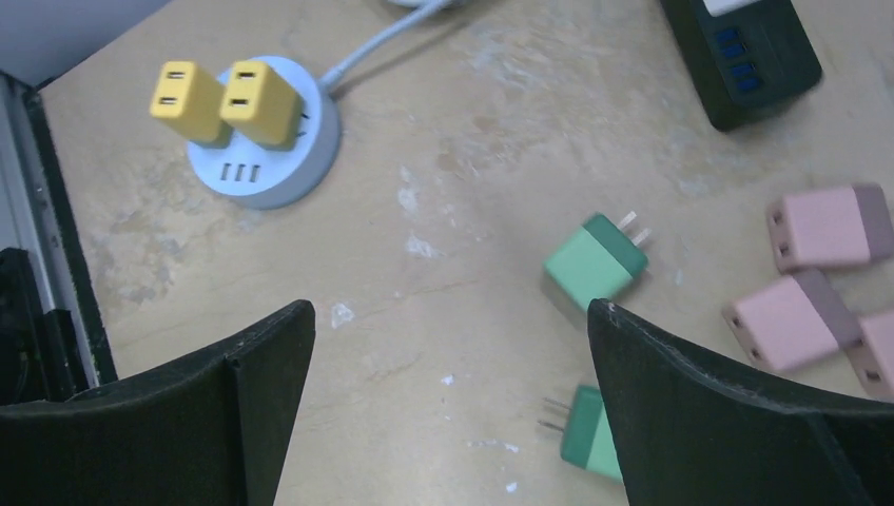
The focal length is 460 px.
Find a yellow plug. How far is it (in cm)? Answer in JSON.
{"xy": [261, 108], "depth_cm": 27.5}
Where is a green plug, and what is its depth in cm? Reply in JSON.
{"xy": [587, 443], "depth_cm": 23.6}
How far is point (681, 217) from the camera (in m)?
0.28
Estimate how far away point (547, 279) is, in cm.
28.5
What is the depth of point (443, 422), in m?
0.28
